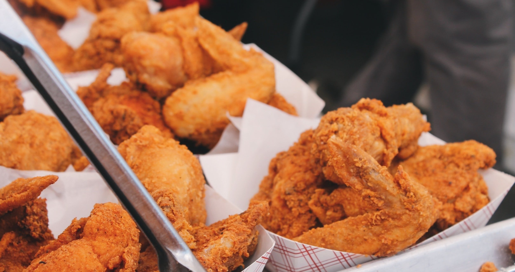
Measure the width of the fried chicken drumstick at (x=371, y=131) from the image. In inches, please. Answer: Close to 2.2 inches.
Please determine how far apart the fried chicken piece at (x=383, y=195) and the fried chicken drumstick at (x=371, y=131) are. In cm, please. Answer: The distance is about 6.3 centimetres.
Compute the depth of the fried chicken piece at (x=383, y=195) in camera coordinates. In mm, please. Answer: It's roughly 390 millimetres from the lens.
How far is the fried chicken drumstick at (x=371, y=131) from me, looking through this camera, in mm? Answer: Close to 430 millimetres.
